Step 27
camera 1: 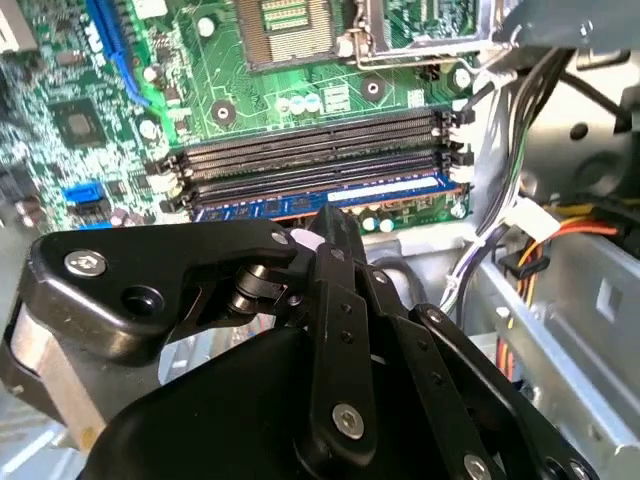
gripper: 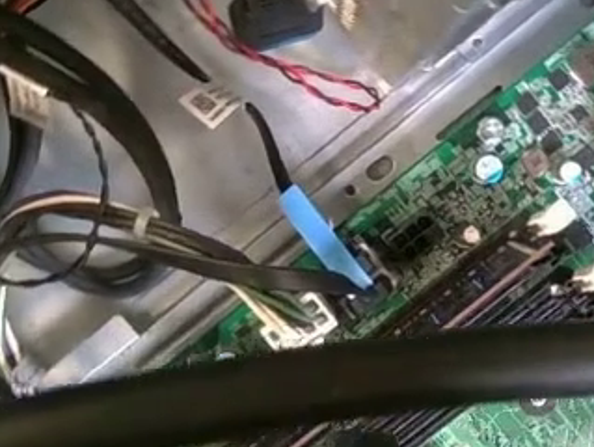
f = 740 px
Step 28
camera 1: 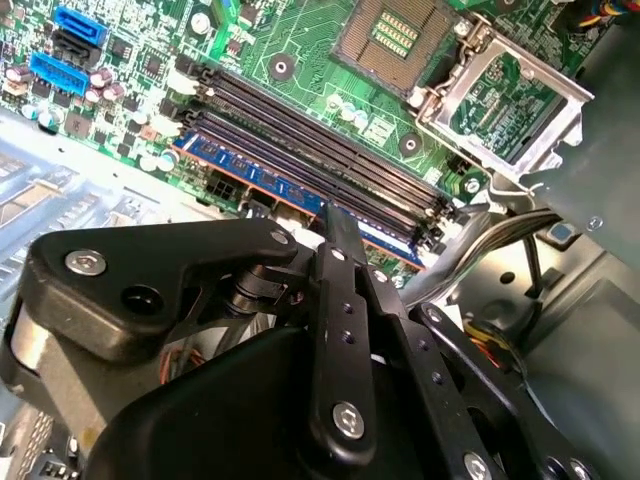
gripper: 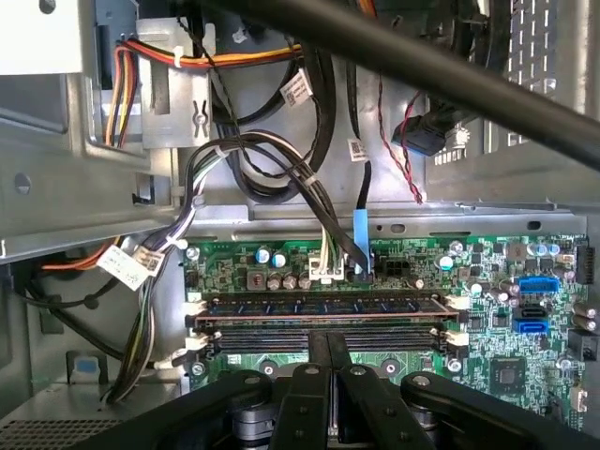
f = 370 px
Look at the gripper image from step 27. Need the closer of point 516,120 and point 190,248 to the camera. point 190,248
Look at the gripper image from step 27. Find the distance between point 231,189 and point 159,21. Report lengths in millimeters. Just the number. 56
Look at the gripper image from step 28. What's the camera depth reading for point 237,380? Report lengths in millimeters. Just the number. 106
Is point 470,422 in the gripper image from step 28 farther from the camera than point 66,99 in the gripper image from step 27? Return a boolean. False
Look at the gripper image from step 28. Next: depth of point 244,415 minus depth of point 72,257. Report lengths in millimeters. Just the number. -96
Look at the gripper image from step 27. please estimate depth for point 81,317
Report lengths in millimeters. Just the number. 240
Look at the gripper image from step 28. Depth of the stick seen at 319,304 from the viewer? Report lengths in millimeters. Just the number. 209
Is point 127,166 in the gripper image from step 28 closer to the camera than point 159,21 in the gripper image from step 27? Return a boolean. True
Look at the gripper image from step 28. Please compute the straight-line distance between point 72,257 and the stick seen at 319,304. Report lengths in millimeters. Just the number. 135
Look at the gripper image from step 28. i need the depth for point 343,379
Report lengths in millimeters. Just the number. 112
